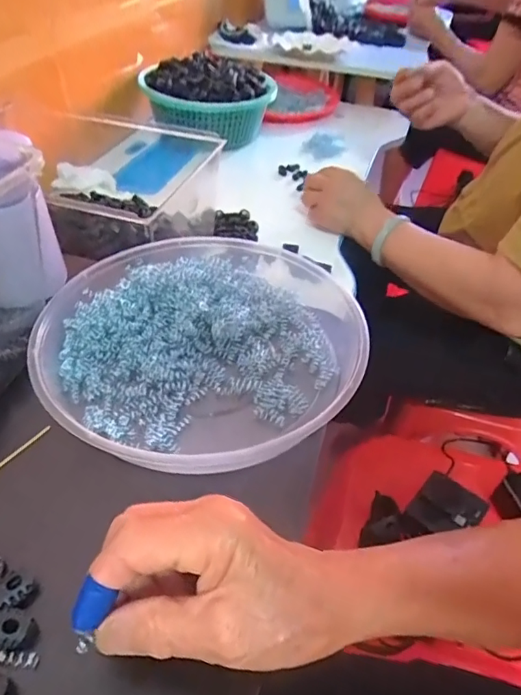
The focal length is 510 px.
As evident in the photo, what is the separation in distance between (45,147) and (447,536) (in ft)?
2.744

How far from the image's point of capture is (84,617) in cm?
21.9

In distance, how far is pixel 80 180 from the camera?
758 mm

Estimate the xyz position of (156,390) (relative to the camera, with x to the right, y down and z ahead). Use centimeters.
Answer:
(-7.4, 3.1, 36.4)

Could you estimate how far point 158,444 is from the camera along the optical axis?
332 mm

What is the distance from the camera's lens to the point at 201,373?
14.94 inches

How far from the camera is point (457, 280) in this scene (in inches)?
22.13

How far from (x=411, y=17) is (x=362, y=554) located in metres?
1.612

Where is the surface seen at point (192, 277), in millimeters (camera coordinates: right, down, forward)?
(-56, -58, 425)

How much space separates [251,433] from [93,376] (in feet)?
0.408

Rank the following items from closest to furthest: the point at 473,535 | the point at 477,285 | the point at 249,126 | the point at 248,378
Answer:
the point at 473,535, the point at 248,378, the point at 477,285, the point at 249,126

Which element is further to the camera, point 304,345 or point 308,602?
point 304,345

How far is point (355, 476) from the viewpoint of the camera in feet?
2.235

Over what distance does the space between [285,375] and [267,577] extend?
0.604 ft

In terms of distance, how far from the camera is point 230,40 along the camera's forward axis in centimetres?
117.2

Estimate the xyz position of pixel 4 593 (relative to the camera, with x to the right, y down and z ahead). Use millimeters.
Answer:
(-131, 126, 262)

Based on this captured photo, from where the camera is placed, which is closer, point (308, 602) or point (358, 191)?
point (308, 602)

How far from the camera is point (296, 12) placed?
133.8 centimetres

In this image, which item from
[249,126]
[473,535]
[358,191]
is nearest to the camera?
[473,535]

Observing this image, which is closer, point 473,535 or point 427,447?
point 473,535

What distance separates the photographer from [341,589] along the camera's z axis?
23.0 cm

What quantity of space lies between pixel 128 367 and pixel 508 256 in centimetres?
37.9

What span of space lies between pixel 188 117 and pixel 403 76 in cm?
37.2
